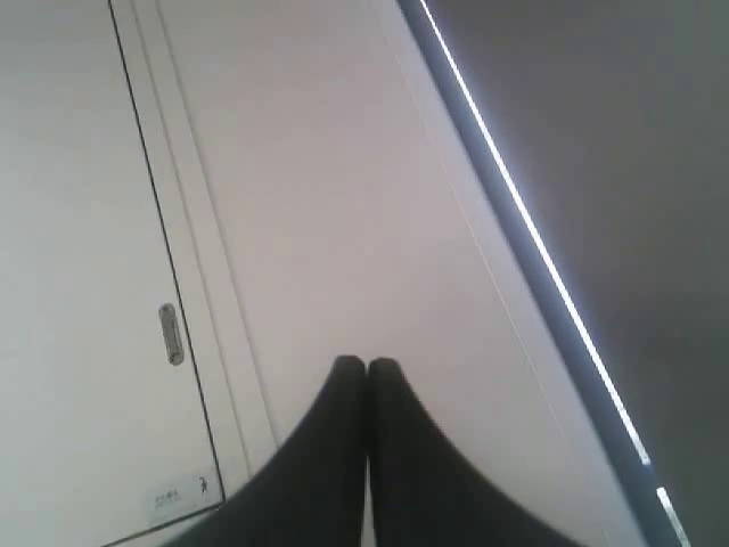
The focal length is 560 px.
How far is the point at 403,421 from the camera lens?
0.09 metres

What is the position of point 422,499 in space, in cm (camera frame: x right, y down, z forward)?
(0.7, 3.0, 6.9)

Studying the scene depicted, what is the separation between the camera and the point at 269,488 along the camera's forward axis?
0.07 m

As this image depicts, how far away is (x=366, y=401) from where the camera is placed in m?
0.10

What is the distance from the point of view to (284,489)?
2.79 inches

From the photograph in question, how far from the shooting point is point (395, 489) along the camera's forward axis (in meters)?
0.07

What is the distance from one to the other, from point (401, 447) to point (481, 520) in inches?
0.80

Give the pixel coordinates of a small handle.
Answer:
(170, 334)

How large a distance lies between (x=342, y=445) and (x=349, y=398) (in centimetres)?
1.4

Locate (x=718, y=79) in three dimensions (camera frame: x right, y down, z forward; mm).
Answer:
(301, -144, 481)

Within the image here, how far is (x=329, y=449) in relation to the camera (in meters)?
0.08

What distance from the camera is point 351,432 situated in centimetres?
8.7

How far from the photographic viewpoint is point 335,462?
0.08 m
